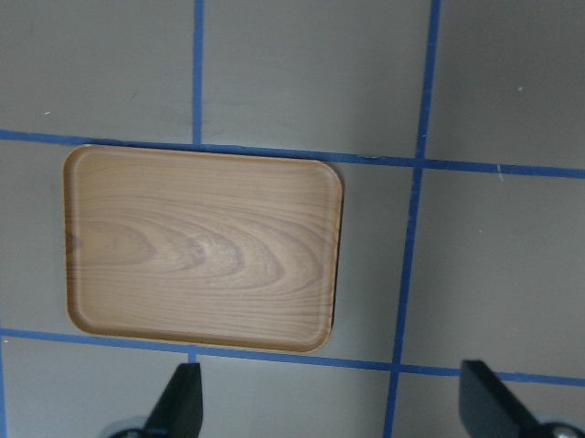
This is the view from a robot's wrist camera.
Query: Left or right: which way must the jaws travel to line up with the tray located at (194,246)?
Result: left
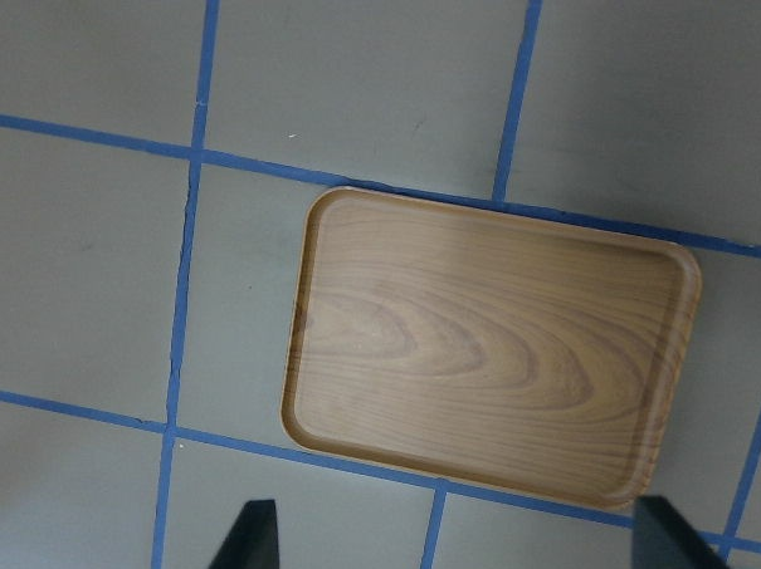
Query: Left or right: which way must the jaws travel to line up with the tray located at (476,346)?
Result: right
